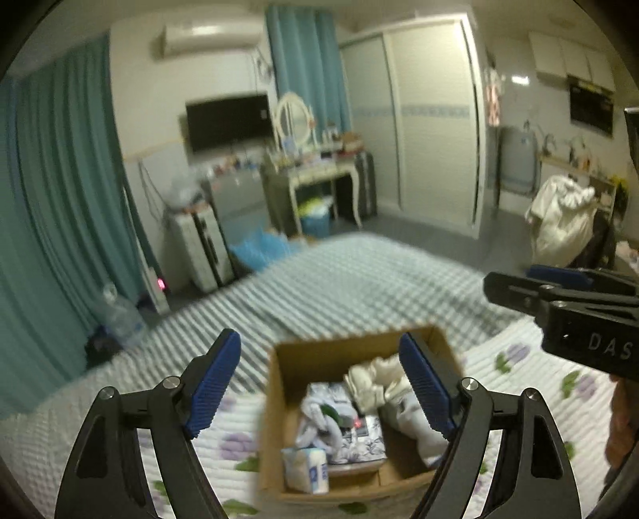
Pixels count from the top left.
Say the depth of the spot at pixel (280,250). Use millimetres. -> 1461 millimetres.
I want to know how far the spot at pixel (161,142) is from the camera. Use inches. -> 55.5 inches.
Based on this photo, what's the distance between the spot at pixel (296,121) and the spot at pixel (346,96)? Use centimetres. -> 76.0 centimetres.
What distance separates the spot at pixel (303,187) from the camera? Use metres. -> 2.202 metres.
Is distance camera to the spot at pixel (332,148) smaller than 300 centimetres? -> Yes.
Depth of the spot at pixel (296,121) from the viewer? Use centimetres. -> 200.3 centimetres.
